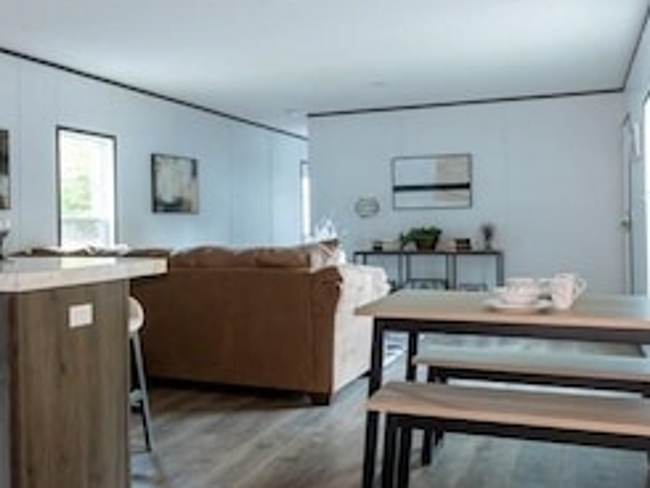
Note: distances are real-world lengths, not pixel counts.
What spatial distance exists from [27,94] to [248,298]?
2.89m

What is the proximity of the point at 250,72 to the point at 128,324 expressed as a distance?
13.2ft

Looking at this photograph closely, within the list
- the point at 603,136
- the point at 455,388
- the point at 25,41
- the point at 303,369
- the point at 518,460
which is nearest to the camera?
the point at 455,388

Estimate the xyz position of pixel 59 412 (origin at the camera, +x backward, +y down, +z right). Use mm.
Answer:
(-2484, 600, -954)

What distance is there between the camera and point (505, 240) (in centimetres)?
827

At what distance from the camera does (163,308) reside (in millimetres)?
4628

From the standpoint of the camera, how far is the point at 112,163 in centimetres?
675

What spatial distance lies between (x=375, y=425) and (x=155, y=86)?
5231 mm

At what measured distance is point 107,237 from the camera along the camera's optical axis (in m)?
6.65

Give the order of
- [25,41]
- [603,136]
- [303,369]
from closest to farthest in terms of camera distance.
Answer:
[303,369], [25,41], [603,136]

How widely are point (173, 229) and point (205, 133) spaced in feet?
4.35

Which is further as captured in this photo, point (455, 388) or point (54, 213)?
point (54, 213)

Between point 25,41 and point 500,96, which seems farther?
point 500,96

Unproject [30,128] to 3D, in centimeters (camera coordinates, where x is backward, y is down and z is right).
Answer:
(-575, -97, -247)

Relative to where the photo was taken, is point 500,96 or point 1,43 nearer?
point 1,43

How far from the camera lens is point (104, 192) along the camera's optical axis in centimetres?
667

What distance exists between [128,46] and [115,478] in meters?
3.73

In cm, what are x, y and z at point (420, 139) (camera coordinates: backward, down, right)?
(-859, -131, 118)

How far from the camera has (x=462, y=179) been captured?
8425 millimetres

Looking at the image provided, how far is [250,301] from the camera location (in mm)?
4344

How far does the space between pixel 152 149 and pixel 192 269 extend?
3.19 m

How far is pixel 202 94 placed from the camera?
7.43m

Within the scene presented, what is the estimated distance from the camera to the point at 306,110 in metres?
8.59
